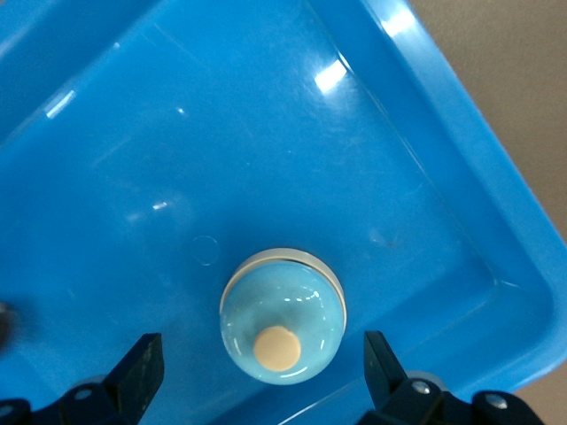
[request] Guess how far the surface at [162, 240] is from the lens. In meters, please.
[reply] 0.18
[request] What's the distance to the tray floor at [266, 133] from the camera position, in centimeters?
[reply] 17
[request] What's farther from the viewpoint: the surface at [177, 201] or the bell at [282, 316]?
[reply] surface at [177, 201]
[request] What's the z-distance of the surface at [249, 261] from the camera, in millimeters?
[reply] 171
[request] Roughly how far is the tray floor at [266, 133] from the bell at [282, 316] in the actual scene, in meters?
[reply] 0.09
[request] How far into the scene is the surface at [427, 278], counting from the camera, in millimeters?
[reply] 176
